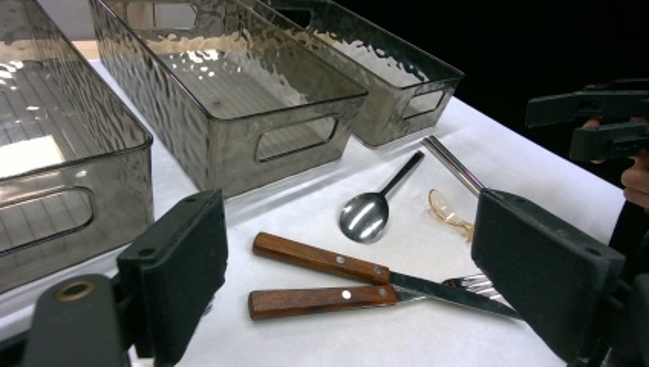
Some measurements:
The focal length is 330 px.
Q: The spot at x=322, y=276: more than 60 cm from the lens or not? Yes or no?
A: no
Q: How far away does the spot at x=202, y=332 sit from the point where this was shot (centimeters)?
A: 18.5 cm
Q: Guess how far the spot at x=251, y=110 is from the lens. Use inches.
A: 14.4 in
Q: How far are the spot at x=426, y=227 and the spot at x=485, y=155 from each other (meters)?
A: 0.199 m
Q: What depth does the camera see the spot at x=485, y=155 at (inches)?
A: 17.3 in
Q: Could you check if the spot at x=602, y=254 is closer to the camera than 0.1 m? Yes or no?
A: yes
